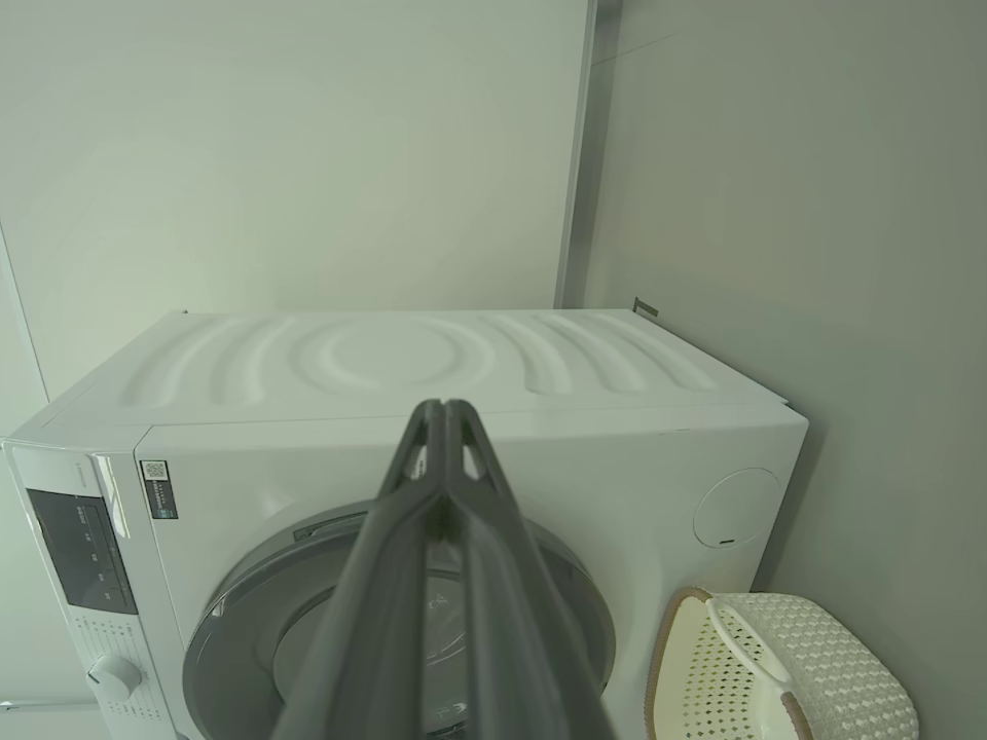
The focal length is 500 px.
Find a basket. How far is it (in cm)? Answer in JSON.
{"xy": [767, 674], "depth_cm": 45.1}
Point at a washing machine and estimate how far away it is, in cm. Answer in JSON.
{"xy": [200, 464], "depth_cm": 46.6}
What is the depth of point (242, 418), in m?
0.507
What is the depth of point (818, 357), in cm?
57.0
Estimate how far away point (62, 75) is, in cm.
85.5
